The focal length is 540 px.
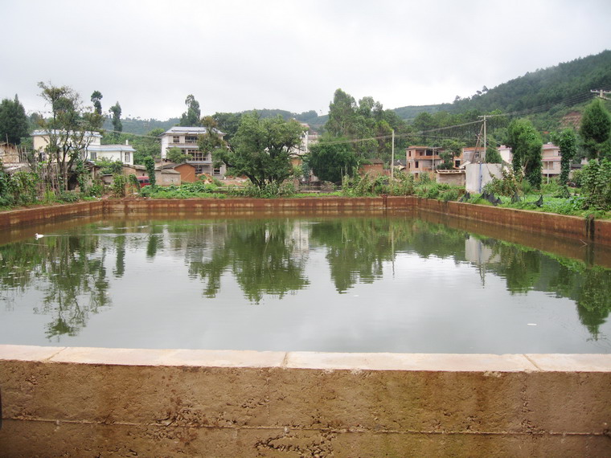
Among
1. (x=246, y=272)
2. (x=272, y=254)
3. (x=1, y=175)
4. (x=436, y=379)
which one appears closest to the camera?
(x=436, y=379)

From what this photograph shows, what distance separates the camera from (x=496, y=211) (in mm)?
19125

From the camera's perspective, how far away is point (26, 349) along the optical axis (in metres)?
2.60

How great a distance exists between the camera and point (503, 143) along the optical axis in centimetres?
5184

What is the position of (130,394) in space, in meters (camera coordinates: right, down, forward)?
(-0.78, 0.74, 2.40)

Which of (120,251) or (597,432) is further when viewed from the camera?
(120,251)

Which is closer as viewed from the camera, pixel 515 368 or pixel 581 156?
pixel 515 368

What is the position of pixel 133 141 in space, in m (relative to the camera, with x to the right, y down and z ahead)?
(-19.52, -9.92, 61.44)

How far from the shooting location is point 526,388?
7.61 feet

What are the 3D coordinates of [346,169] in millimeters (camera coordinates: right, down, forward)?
(3050, -4439, 40594)

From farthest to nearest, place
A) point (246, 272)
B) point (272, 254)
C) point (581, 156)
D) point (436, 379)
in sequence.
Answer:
point (581, 156), point (272, 254), point (246, 272), point (436, 379)

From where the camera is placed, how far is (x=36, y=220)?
65.3ft

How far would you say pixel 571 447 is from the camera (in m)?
2.36

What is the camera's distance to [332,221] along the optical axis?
74.9 feet

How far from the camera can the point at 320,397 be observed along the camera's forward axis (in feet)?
7.73

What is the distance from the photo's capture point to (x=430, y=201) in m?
28.0

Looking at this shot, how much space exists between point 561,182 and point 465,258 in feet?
54.7

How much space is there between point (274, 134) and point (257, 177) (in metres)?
2.86

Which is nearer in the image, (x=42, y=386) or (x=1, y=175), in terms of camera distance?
(x=42, y=386)

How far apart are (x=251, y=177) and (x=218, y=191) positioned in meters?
2.23

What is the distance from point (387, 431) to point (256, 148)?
1225 inches

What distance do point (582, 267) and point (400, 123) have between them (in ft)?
190

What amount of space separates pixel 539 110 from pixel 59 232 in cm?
6019
